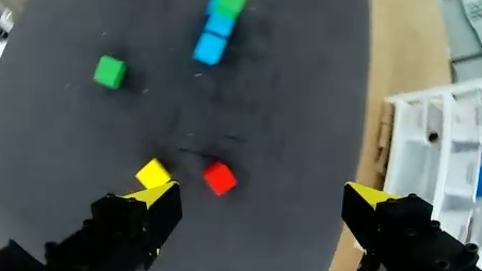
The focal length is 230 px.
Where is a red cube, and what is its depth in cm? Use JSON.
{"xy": [219, 177], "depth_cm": 26.8}
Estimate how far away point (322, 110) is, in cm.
38.7
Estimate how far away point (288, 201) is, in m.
0.339
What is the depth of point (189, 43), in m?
0.298
